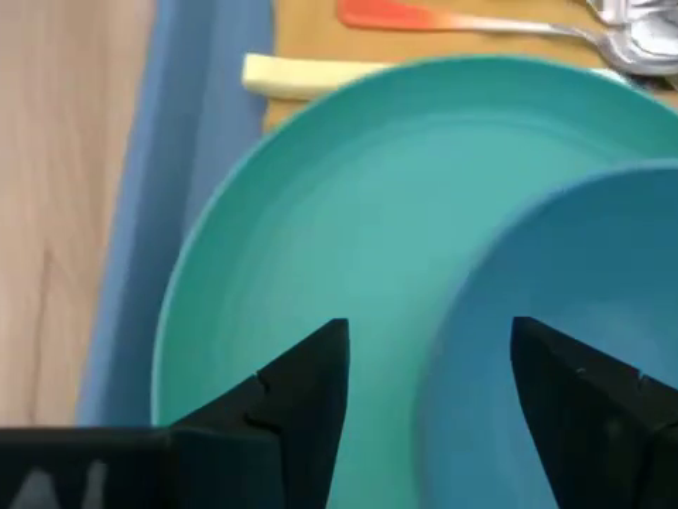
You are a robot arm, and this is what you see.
For the fingers to line up with the spoon located at (670, 43), the hand should shift 12.6 centimeters to the right.
To be level with the spoon located at (670, 43), the gripper must still advance 14.3 centimeters.
